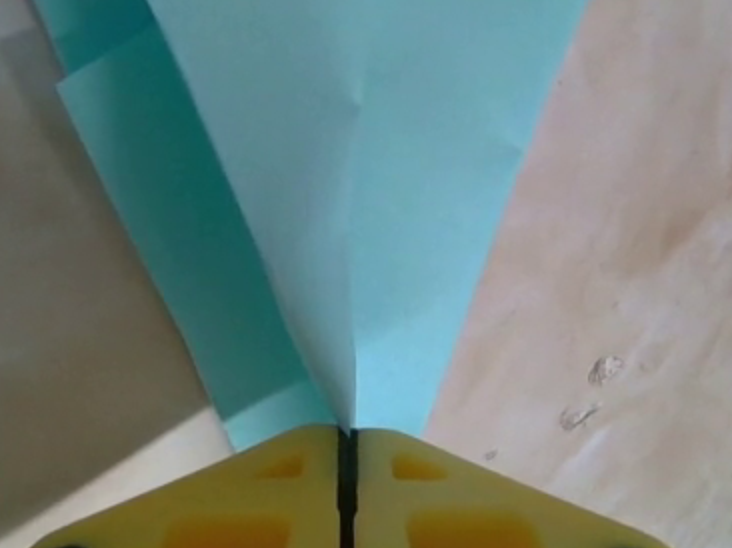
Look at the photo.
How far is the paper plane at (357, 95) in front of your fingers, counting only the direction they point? 2.6 cm
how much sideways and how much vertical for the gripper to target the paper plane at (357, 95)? 0.1 cm right / 3.8 cm up
